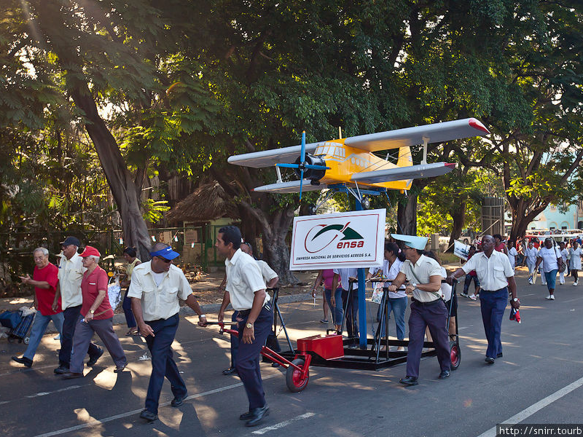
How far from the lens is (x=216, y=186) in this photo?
28.4 meters

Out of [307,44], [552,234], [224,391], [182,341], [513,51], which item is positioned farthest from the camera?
[552,234]

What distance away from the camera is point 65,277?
27.5 feet

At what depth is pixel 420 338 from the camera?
722 centimetres

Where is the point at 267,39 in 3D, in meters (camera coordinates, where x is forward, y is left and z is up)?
(17.40, 0.69, 5.19)

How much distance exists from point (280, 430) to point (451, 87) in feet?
50.8

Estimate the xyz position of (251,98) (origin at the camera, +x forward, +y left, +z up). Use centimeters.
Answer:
(1617, 107, 323)

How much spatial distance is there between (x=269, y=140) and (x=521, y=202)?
1941 cm

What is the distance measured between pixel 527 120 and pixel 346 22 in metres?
7.01

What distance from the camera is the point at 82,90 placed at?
40.9 feet

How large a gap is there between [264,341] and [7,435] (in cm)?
263

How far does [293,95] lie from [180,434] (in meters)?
11.3

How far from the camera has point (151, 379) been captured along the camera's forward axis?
20.0 ft

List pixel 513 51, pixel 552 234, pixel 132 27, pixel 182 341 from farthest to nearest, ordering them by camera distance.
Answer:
pixel 552 234, pixel 513 51, pixel 132 27, pixel 182 341

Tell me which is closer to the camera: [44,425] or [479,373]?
[44,425]

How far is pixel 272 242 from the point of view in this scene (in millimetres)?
20043

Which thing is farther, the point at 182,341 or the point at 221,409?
the point at 182,341

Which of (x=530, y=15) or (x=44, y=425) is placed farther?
(x=530, y=15)

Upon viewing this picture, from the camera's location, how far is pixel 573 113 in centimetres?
2178

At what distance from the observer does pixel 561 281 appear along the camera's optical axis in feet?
71.3

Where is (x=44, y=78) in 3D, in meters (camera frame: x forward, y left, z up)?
(11.63, 4.79, 2.72)

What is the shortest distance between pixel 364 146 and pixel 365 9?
29.6 feet

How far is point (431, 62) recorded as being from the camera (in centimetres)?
1896
